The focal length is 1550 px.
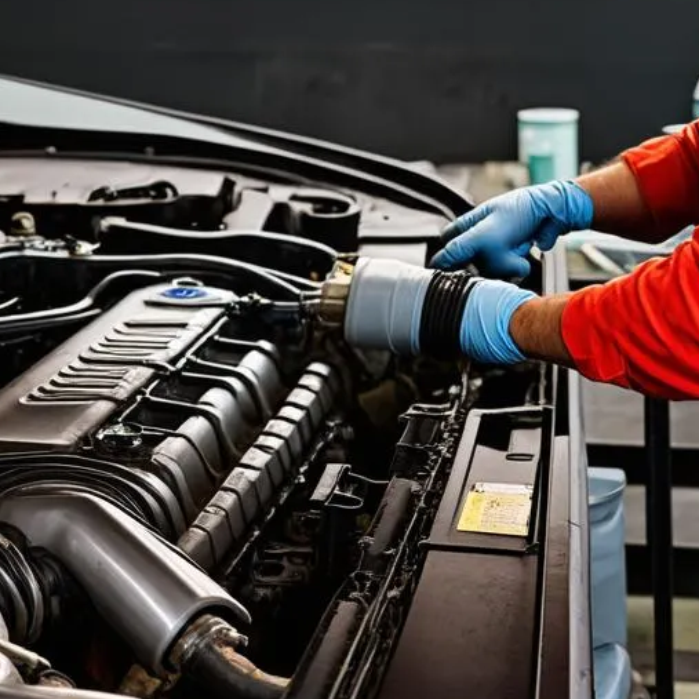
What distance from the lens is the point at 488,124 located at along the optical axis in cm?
457

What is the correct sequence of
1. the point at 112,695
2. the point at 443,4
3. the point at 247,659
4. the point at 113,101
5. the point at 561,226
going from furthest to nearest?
the point at 443,4 > the point at 113,101 > the point at 561,226 > the point at 247,659 > the point at 112,695

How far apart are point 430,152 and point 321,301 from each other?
2.91 metres

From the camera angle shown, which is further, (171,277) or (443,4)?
(443,4)

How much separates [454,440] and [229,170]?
1.26 m

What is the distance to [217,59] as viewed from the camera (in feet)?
15.2

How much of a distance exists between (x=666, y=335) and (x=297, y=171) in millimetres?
1516

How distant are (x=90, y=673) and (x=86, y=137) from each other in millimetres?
1623

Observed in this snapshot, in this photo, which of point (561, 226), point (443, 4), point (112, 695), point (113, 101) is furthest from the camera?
point (443, 4)

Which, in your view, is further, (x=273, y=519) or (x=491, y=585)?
(x=273, y=519)

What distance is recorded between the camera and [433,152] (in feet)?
15.2

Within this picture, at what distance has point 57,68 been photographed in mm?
4725

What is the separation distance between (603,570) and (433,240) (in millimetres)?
766

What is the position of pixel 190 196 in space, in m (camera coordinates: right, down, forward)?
(-0.26, -0.25, 2.53)

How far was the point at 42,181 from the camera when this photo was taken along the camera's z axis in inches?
106

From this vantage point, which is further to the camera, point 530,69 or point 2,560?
point 530,69

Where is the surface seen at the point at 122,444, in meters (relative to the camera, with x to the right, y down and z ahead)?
(-0.24, 0.10, 1.61)

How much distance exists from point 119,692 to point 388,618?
12.1 inches

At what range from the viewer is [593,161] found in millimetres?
4553

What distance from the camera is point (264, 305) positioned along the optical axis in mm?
2072

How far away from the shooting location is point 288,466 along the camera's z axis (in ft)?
5.88

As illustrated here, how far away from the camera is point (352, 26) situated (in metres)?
4.56

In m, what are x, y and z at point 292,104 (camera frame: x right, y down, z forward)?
(-0.17, -0.73, 4.64)
